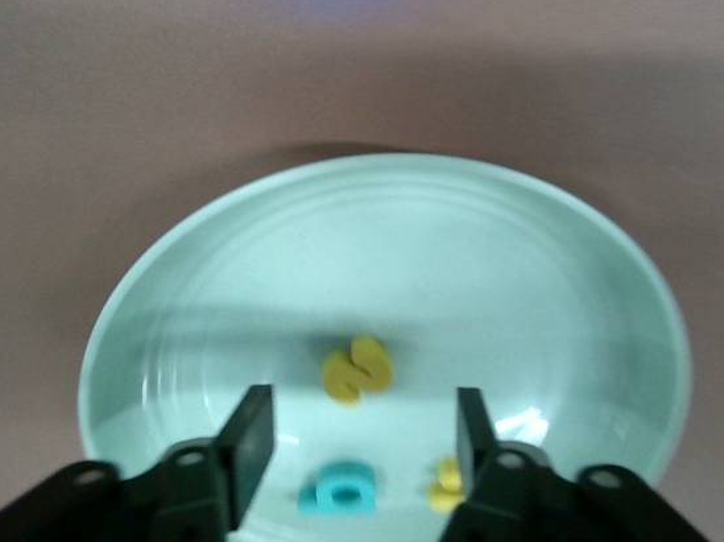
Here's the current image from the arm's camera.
In the wrist camera, up or down from the end effector centerline, how far is the green plate at pixel (555,253)? A rough figure will do. Spell it out.
up: five centimetres

How far to the left or right of where the gripper is pointing is the green plate at pixel (555,253)? A rough figure will do. Spell it out.
right: six centimetres

Say the depth of the green plate at pixel (555,253). A rough figure will do. Spell it out.
seventeen centimetres

